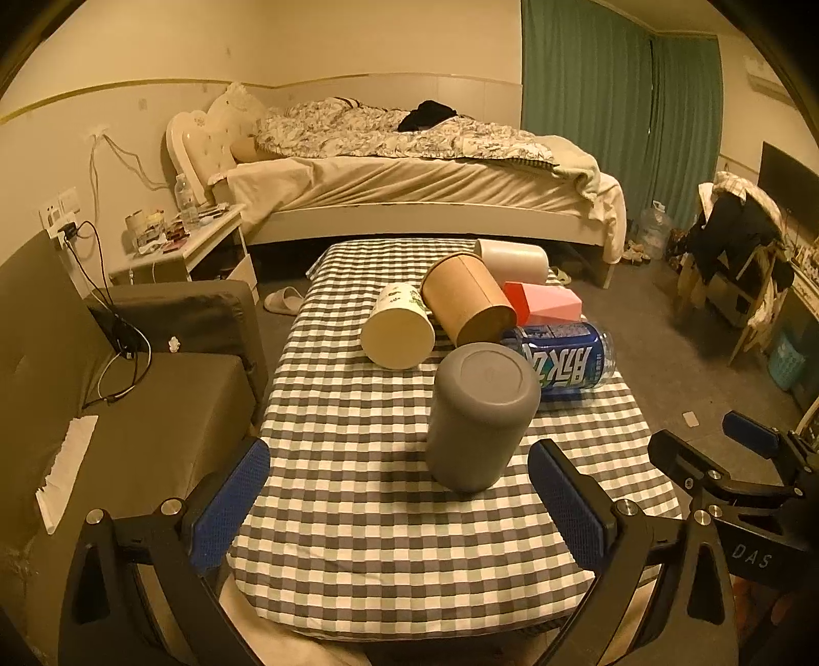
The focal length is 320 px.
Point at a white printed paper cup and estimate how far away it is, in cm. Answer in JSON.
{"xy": [400, 328], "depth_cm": 29.7}
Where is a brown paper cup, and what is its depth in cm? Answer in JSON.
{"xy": [469, 304], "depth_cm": 29.8}
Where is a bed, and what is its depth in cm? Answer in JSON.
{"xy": [409, 173], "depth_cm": 112.2}
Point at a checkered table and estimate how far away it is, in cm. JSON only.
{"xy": [359, 512], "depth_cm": 21.3}
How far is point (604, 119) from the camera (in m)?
1.908
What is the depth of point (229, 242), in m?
1.141
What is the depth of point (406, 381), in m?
0.312
